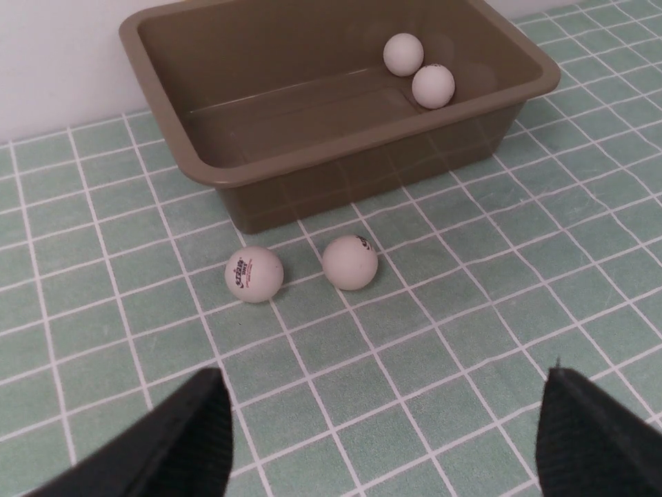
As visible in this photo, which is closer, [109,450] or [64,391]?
[109,450]

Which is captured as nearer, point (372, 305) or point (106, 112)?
point (372, 305)

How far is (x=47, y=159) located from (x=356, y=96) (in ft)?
0.918

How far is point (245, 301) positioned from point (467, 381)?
15.9 centimetres

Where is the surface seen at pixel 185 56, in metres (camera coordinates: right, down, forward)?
(-0.126, -0.166, 0.553)

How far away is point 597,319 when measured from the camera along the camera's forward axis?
17.15 inches

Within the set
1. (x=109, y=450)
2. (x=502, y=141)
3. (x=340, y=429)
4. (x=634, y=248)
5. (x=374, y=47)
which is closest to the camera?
(x=109, y=450)

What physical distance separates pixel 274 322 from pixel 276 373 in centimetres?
4.0

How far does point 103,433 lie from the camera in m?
0.379

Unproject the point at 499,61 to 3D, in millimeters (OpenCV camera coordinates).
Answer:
(145, -161, 531)

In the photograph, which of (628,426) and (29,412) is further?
(29,412)

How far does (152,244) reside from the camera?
0.481 meters

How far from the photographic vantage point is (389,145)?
45.2 cm

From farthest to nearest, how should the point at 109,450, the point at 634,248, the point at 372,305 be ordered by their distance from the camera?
1. the point at 634,248
2. the point at 372,305
3. the point at 109,450

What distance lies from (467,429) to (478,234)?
16.9 cm

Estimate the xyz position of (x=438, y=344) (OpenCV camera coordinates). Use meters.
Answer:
(0.074, 0.066, 0.420)

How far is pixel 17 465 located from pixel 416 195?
1.110ft

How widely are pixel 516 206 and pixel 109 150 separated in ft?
1.149

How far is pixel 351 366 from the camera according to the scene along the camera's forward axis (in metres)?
0.409

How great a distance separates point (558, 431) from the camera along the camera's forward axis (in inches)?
4.08

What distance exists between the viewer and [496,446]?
373mm

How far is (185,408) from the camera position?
0.098 meters

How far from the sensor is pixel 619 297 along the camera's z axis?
1.477 feet
